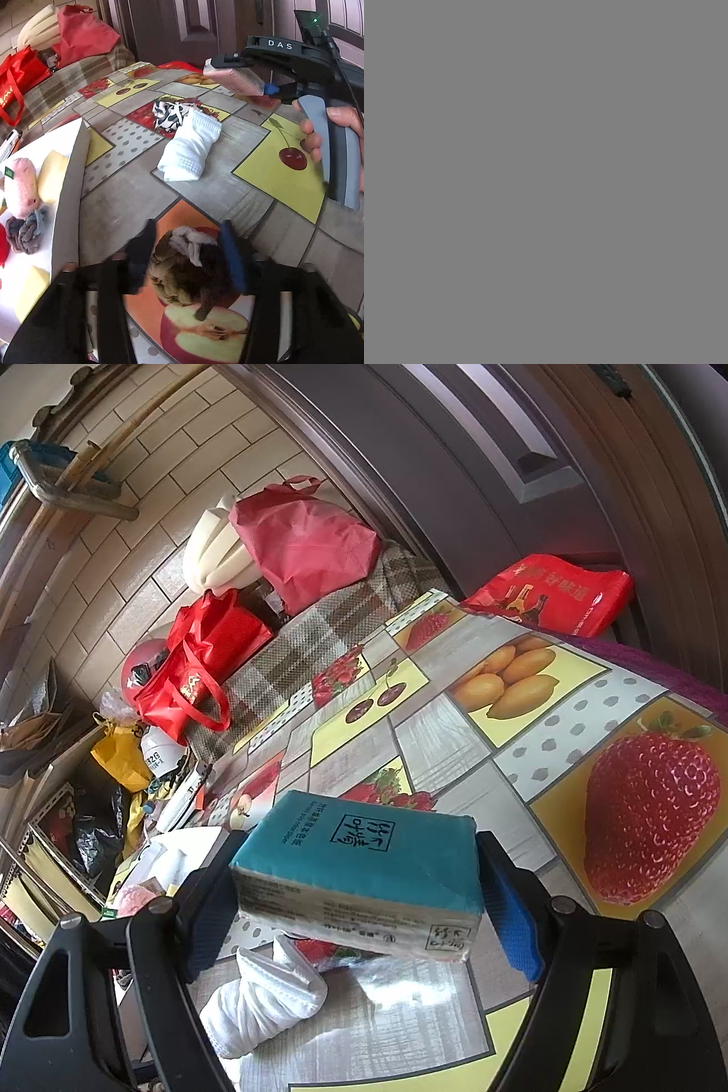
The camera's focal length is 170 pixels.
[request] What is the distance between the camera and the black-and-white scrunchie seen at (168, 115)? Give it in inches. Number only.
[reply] 8.3
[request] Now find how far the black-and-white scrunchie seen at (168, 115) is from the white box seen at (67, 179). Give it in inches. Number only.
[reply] 5.6
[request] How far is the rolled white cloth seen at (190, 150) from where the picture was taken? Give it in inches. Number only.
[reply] 6.3
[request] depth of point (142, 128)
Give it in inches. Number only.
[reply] 9.8
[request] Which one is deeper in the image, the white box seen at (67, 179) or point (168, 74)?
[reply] point (168, 74)
